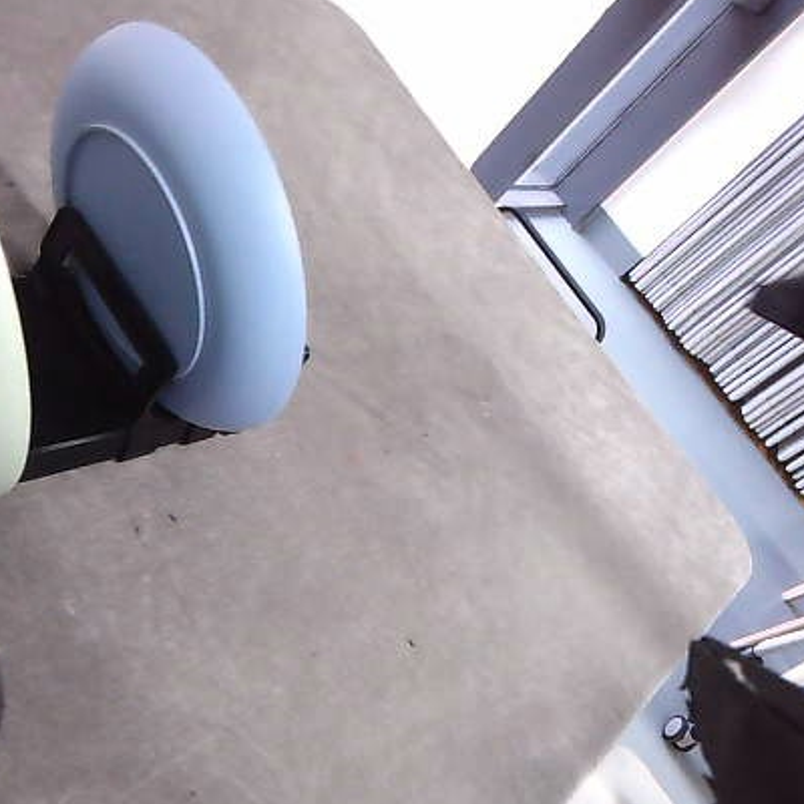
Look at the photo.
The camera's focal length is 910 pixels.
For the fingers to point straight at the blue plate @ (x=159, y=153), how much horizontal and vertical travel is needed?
Move 7.9 centimeters left and 5.4 centimeters up to align with the blue plate @ (x=159, y=153).
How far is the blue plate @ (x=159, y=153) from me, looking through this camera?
Approximately 37.9 centimeters.
